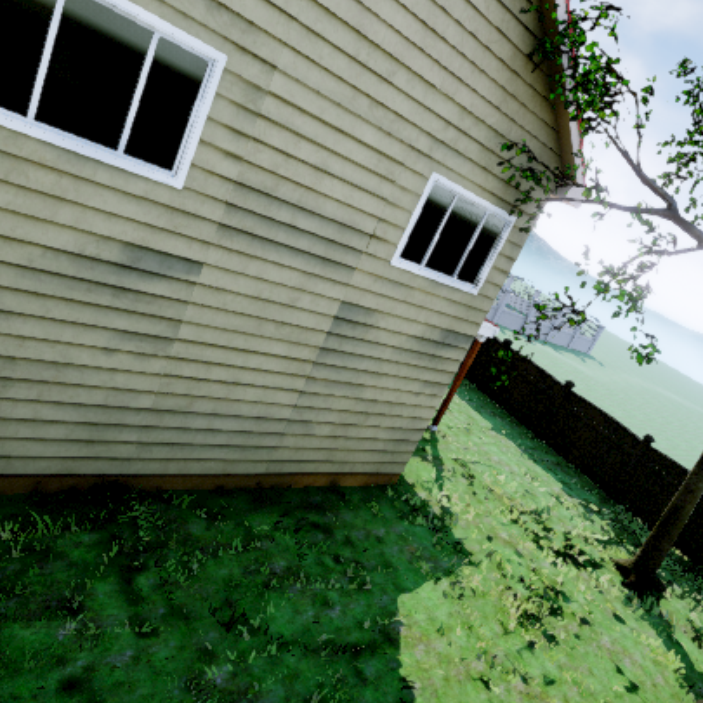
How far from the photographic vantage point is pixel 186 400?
7.45 m

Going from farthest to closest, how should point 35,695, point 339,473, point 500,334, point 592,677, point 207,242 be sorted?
point 500,334, point 339,473, point 592,677, point 207,242, point 35,695

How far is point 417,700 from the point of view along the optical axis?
6.34m

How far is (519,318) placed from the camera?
3738 cm

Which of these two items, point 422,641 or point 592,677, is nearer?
point 422,641

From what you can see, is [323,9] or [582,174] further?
[582,174]

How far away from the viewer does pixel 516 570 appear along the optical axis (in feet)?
31.6

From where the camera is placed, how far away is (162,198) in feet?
20.0

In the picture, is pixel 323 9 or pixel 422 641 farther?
pixel 422 641

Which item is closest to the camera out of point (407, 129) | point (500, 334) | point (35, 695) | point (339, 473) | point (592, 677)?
point (35, 695)

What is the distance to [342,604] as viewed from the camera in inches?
287

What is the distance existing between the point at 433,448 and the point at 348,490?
372 cm

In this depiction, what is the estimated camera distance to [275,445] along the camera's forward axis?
859 centimetres

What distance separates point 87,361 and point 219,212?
2.22 metres

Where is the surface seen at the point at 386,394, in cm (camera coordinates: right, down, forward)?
(63, 74, 929)

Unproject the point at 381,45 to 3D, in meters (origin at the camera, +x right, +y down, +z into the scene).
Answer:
(0.37, -3.46, 6.37)

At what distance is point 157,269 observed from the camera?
253 inches

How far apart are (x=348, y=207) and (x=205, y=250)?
186 cm

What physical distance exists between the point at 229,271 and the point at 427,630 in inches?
212

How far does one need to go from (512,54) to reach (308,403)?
5.64m

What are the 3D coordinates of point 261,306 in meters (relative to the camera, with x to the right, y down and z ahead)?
(-1.11, -0.57, 7.30)

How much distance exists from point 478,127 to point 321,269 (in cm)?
293

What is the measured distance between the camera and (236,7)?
555cm
